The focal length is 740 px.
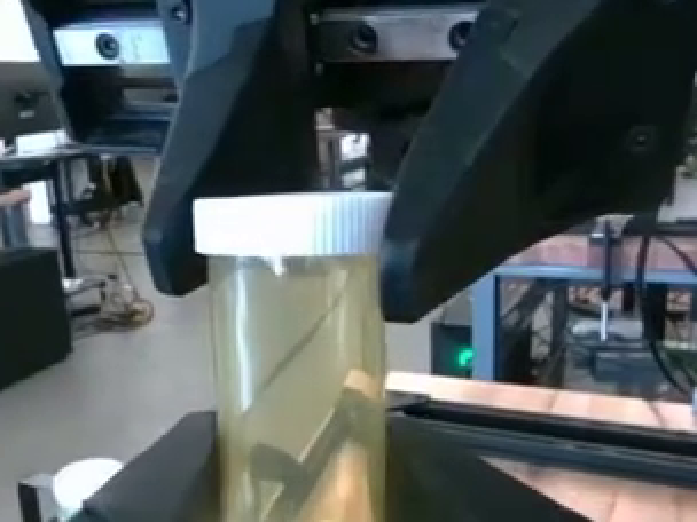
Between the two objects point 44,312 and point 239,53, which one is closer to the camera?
point 239,53

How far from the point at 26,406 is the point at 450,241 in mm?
3323

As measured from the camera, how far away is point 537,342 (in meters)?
2.441

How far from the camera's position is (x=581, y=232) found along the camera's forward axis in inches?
65.60

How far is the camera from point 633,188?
5.55 inches

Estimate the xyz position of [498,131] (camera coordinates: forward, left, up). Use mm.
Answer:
(105, -20, 17)

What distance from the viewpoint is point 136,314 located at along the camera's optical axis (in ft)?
13.570

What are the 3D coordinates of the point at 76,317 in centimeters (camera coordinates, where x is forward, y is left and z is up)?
(419.4, 160.0, -32.7)

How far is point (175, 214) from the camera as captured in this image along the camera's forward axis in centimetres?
10.8

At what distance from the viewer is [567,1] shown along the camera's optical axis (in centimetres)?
11.5

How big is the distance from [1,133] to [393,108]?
4.224m

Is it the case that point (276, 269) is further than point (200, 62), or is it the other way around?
point (200, 62)

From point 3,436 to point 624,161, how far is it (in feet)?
10.058

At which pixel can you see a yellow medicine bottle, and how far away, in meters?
(294, 454), 0.093 meters

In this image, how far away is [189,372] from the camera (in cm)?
338.4

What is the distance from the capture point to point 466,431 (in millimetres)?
734

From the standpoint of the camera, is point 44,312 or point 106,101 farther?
point 44,312
